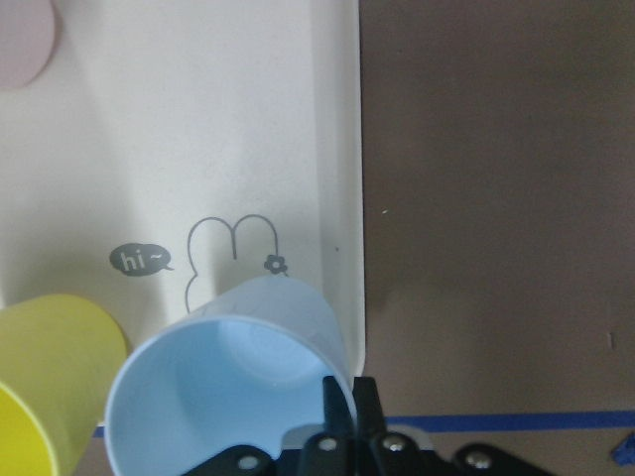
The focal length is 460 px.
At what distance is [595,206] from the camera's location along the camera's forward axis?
21.3 centimetres

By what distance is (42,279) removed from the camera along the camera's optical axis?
0.220m

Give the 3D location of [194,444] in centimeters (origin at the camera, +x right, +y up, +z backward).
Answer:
(-4.8, -7.8, -17.2)

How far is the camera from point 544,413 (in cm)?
23.9

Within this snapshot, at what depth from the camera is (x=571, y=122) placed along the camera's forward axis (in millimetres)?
204

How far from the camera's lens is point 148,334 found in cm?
22.7

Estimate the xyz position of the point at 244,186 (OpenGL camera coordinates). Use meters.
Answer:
(-0.035, 0.023, -0.210)

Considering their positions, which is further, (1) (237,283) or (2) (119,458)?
(1) (237,283)

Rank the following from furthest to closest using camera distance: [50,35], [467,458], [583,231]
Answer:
[583,231], [50,35], [467,458]

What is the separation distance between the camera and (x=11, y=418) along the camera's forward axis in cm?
18.5

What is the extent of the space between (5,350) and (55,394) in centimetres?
2.3

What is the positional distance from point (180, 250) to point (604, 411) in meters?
0.232

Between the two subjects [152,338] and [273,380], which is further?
[273,380]

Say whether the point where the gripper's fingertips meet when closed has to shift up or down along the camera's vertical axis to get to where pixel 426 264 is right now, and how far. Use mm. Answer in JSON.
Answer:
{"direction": "up", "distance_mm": 46}

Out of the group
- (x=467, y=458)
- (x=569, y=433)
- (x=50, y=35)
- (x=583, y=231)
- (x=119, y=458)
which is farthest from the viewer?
(x=569, y=433)

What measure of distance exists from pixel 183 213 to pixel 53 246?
6.4 cm

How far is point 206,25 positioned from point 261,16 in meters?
0.023

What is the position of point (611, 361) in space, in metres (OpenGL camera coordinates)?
(0.147, -0.063, -0.232)

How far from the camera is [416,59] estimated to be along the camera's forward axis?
0.650 feet

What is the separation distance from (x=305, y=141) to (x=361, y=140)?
25mm

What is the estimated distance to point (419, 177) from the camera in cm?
21.0

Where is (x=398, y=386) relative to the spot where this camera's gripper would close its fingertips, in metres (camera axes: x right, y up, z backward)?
(0.027, -0.018, -0.075)

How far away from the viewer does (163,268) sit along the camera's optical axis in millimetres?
219

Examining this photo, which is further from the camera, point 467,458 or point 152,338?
point 152,338

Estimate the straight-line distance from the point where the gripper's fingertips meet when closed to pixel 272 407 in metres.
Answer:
0.054

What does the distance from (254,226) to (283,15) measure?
0.301 ft

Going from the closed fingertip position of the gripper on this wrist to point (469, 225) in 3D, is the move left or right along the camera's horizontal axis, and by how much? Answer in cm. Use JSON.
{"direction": "right", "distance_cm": 5.8}
